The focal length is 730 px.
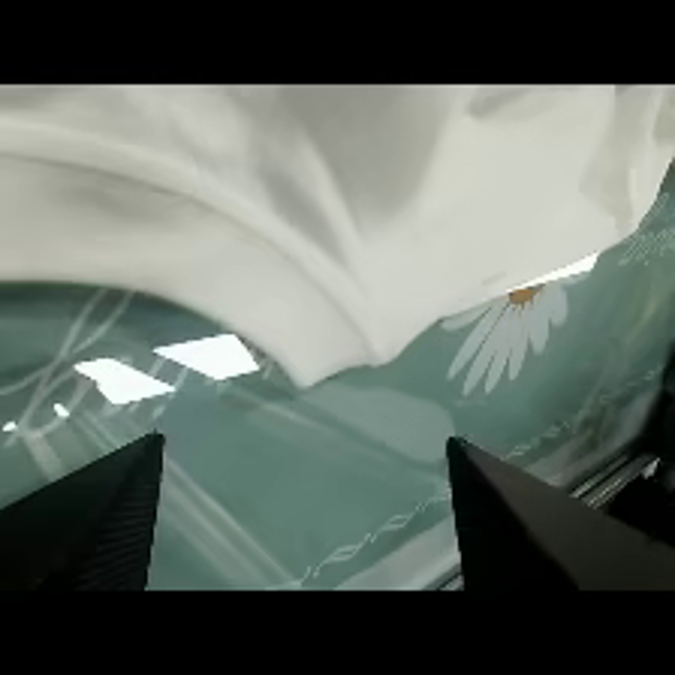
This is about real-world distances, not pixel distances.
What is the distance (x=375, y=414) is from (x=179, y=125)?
142mm

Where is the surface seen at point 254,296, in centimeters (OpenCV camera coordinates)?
(-1.6, -1.4, 19.6)

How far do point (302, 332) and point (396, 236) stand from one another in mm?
44

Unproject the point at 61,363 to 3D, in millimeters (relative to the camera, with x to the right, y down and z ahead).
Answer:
(-56, 3, 161)

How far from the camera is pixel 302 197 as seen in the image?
0.193 m

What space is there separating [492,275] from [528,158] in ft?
0.152

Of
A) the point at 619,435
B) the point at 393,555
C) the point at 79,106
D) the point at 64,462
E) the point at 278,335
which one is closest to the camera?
the point at 79,106

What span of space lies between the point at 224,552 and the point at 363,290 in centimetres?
9.6

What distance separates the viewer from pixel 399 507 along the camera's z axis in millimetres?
316

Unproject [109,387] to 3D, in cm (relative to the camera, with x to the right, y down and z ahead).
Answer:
(-4.9, 0.9, 17.3)

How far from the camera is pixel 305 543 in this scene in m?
0.272

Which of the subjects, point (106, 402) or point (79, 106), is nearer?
point (79, 106)

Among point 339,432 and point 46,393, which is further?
point 339,432

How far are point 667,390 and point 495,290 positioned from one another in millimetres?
325

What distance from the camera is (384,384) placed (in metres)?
0.263

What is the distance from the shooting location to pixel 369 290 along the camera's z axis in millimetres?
231

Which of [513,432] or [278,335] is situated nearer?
[278,335]

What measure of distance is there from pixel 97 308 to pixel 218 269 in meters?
0.034

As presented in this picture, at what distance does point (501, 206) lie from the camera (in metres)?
0.268

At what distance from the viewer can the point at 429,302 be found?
0.260 metres

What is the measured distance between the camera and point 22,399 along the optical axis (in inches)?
6.20

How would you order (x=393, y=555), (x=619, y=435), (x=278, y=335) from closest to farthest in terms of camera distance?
1. (x=278, y=335)
2. (x=393, y=555)
3. (x=619, y=435)

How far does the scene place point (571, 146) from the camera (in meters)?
0.285
